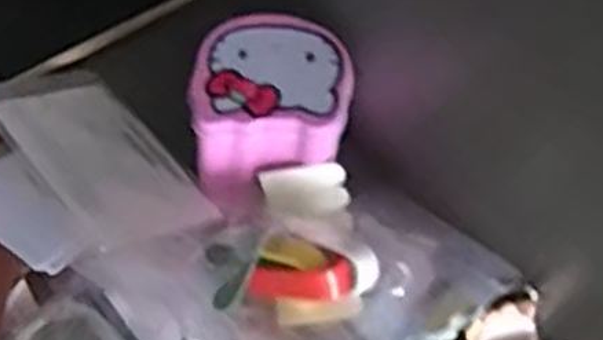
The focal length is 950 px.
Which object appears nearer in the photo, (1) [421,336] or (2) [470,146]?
(1) [421,336]

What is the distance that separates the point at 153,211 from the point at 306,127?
94 mm

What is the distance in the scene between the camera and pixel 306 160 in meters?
0.50

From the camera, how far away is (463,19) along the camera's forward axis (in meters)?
0.66

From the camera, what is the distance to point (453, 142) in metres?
0.68

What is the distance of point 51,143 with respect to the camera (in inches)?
20.60

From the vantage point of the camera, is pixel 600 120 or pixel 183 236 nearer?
pixel 183 236

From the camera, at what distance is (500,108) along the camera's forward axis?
0.67 m

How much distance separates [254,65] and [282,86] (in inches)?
0.75

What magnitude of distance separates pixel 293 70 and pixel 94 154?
120 millimetres

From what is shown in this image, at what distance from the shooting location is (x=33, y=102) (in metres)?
0.54

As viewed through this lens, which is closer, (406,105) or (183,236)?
(183,236)

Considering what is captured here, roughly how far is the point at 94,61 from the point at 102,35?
0.059 ft

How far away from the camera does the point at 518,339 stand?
0.49m

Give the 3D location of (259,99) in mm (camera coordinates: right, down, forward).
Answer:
(-21, -35, 479)

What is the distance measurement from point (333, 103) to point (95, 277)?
0.15 m

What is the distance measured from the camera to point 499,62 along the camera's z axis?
26.26 inches

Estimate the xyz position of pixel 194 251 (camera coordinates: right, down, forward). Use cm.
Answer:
(-5.6, 4.3, 49.5)

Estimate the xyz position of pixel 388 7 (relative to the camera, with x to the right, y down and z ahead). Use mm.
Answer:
(57, -108, 656)

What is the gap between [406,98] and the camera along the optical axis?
673mm

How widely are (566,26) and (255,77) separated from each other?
0.862 feet
